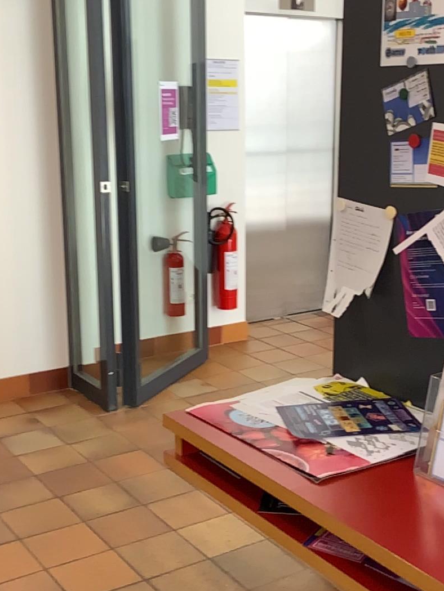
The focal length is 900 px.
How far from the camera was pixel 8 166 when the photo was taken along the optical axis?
4.63 m

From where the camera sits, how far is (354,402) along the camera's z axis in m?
2.06

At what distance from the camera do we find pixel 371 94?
2.06 m

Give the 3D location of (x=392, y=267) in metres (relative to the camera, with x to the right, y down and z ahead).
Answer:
(0.40, -0.06, 2.07)

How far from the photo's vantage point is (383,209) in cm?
209

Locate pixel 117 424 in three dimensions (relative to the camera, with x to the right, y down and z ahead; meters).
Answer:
(-0.51, 0.64, 4.49)

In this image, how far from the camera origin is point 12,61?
453 cm

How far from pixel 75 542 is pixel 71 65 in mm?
2522

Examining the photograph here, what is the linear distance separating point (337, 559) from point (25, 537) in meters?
2.06

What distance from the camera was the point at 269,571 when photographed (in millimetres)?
3067

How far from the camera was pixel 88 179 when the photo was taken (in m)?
4.74

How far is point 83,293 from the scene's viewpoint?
4.96 m

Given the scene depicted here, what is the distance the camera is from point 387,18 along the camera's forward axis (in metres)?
1.98

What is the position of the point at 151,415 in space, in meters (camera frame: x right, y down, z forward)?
(-0.36, 0.61, 4.58)
